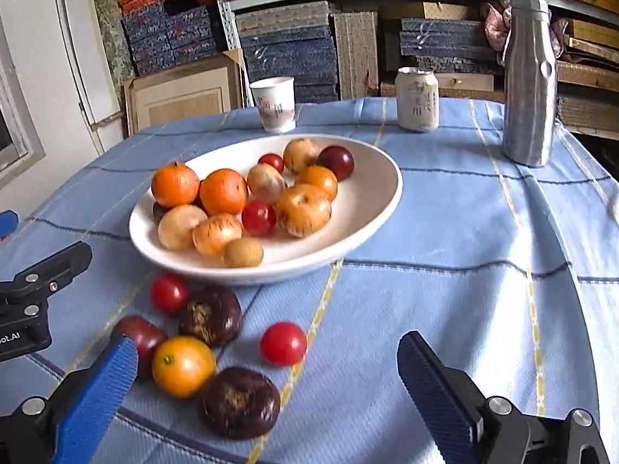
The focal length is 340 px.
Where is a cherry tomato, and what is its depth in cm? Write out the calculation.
Location: (282, 343)
Edges: (259, 344), (307, 344)
Apparent size = 307 - 259 = 48 px
Actual size ≈ 2.7 cm
Distance from the camera = focal length * actual size / apparent size = 340 * 2.7 / 48 = 19.1 cm
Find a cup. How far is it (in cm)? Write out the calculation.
Location: (273, 105)
Edges: (255, 106), (295, 103)
Apparent size = sqrt((295 - 255)^2 + (106 - 103)^2) = 40 px
Actual size ≈ 6.4 cm
Distance from the camera = focal length * actual size / apparent size = 340 * 6.4 / 40 = 54.4 cm
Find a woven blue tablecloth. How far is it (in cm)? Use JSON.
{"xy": [457, 307], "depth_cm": 19.5}
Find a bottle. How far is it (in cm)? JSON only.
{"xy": [531, 88], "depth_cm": 27.2}
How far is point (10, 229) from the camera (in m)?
0.208
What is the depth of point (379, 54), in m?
1.178
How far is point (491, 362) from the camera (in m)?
0.150
